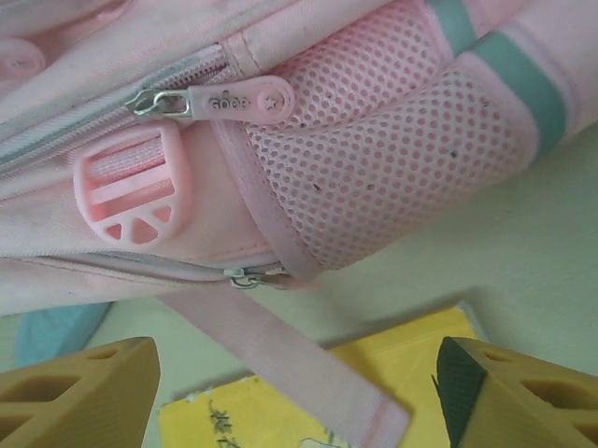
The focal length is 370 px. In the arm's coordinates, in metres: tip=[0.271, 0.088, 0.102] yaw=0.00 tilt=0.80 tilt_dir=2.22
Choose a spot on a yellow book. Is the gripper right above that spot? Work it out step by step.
Yellow book: pixel (411, 350)
Spot straight below the gripper: (400, 320)
Gap right in the picture ≈ 0.005 m
Gap up in the picture ≈ -0.012 m
Picture right, in the arm's axes = (cos(yaw), sin(yaw)) = (cos(0.00), sin(0.00)) = (1.000, 0.000)
Picture up, in the arm's axes = (-sin(yaw), cos(yaw)) = (0.000, 1.000)
Move = gap right · picture right + gap up · picture up = 0.005 · (1.000, 0.000) + (-0.012) · (0.000, 1.000) = (0.005, -0.012) m
New position = tip + move = (0.271, 0.088) + (0.005, -0.012) = (0.276, 0.076) m
Length of the move = √(0.005² + (-0.012)²) = 0.013 m
Lined up (within 0.02 m)? 0.013 < 0.02, so yes
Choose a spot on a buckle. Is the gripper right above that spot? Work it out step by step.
Buckle: pixel (130, 192)
Spot straight below the gripper: (400, 320)
Gap right in the picture ≈ -0.047 m
Gap up in the picture ≈ 0.044 m
Picture right, in the arm's axes = (cos(yaw), sin(yaw)) = (cos(0.00), sin(0.00)) = (1.000, 0.000)
Picture up, in the arm's axes = (-sin(yaw), cos(yaw)) = (0.000, 1.000)
Move = gap right · picture right + gap up · picture up = -0.047 · (1.000, 0.000) + 0.044 · (0.000, 1.000) = (-0.047, 0.044) m
New position = tip + move = (0.271, 0.088) + (-0.047, 0.044) = (0.224, 0.132) m
Length of the move = √((-0.047)² + 0.044²) = 0.064 m
Lined up (within 0.02 m)? 0.064 ≥ 0.02, so no
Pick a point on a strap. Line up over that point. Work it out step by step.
Strap: pixel (279, 359)
Spot straight below the gripper: (400, 320)
Gap right in the picture ≈ -0.045 m
Gap up in the picture ≈ -0.017 m
Picture right, in the arm's axes = (cos(yaw), sin(yaw)) = (cos(0.00), sin(0.00)) = (1.000, 0.000)
Picture up, in the arm's axes = (-sin(yaw), cos(yaw)) = (0.000, 1.000)
Move = gap right · picture right + gap up · picture up = -0.045 · (1.000, 0.000) + (-0.017) · (0.000, 1.000) = (-0.045, -0.017) m
New position = tip + move = (0.271, 0.088) + (-0.045, -0.017) = (0.226, 0.071) m
Length of the move = √((-0.045)² + (-0.017)²) = 0.048 m
Lined up to begin with (within 0.02 m)? 0.048 ≥ 0.02, so no
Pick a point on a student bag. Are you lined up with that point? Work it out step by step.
Student bag: pixel (374, 56)
Spot straight below the gripper: (400, 320)
Gap right in the picture ≈ 0.018 m (as if seen from straight overhead; perspective puts the point's pixel left of the landing spot)
Gap up in the picture ≈ 0.081 m
Picture right, in the arm's axes = (cos(yaw), sin(yaw)) = (cos(0.00), sin(0.00)) = (1.000, 0.000)
Picture up, in the arm's axes = (-sin(yaw), cos(yaw)) = (0.000, 1.000)
Move = gap right · picture right + gap up · picture up = 0.018 · (1.000, 0.000) + 0.081 · (0.000, 1.000) = (0.018, 0.081) m
New position = tip + move = (0.271, 0.088) + (0.018, 0.081) = (0.289, 0.169) m
Length of the move = √(0.018² + 0.081²) = 0.083 m
Lined up (within 0.02 m)? 0.083 ≥ 0.02, so no
